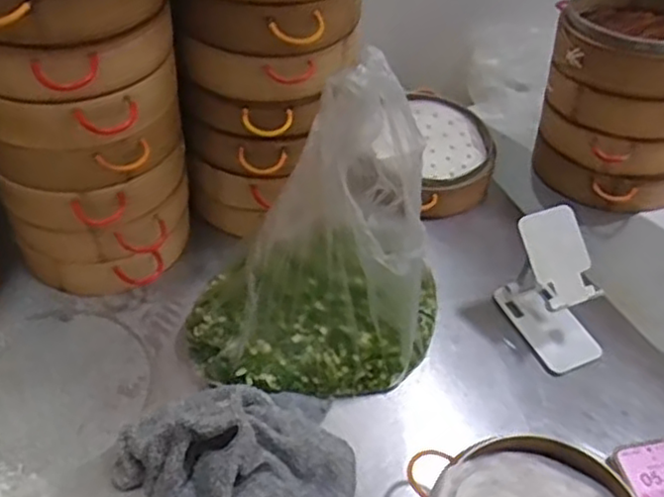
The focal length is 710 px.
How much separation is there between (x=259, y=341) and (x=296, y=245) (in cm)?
10.0

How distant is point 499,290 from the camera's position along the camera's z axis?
739 millimetres

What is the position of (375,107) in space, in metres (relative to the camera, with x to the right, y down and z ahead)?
(0.033, -0.109, 0.548)

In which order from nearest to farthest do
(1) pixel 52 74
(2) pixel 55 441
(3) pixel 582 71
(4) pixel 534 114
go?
1. (1) pixel 52 74
2. (2) pixel 55 441
3. (3) pixel 582 71
4. (4) pixel 534 114

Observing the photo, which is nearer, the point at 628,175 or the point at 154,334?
the point at 154,334

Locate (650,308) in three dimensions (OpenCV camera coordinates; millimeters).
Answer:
(356, 67, 792)

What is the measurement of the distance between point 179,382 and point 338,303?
6.30 inches

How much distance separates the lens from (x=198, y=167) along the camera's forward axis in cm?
72.8

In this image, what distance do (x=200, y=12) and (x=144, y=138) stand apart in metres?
0.116

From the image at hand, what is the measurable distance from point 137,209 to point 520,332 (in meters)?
0.391

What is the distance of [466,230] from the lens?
2.531 feet

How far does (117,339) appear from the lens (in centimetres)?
66.4

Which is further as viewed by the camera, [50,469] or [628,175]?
[628,175]

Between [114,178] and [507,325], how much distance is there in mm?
403

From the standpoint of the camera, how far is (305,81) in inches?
24.31

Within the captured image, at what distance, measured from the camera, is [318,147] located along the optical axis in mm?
571

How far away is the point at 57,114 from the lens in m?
0.555

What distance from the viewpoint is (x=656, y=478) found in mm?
598

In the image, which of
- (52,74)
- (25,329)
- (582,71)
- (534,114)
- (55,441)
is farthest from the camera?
(534,114)

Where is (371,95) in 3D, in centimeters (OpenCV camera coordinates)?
(3.0, -11.8, 54.7)

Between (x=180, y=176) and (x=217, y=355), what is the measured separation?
0.623ft

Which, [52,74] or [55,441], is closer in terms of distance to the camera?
[52,74]

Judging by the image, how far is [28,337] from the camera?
2.148ft
